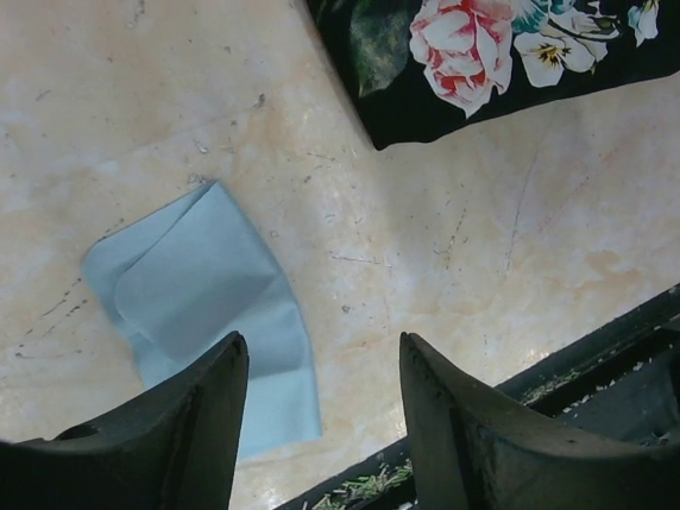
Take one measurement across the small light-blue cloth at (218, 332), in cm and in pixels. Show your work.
Real span ≈ 7.4 cm
Edge pixels: (141, 376), (291, 293)
Apparent span = √((291 − 141)² + (376 − 293)²) = 171 px
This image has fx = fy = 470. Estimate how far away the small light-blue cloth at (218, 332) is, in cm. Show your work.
Depth = focal length × real span / apparent span = 470 × 7.4 / 171 = 20.3 cm
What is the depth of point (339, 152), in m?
0.21
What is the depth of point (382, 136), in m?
0.20
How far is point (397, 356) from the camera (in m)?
0.24
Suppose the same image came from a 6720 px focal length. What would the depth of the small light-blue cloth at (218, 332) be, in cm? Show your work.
Depth = focal length × real span / apparent span = 6720 × 7.4 / 171 = 290.8 cm
